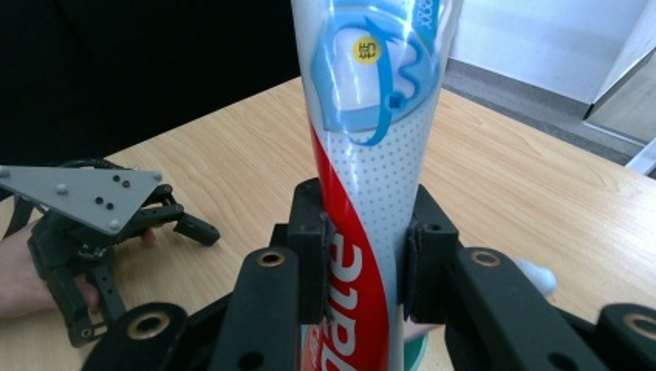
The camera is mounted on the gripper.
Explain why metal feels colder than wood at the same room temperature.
Metal conducts heat away from your skin faster than wood does.
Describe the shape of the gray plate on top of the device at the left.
Flat and roughly triangular.
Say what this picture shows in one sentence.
A black gripper is holding a toothpaste tube above a wooden table, with a second gripper device and part of a hand at the left.
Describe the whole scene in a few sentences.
Black gripper jaws hold a red and white toothpaste tube upright over a light wood-grain table. At the left, a hand is partly visible by another black gripper with a gray plate on top. The background has a black area on one side and a pale wall and gray floor on the other.
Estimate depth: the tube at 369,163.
6.7 centimeters
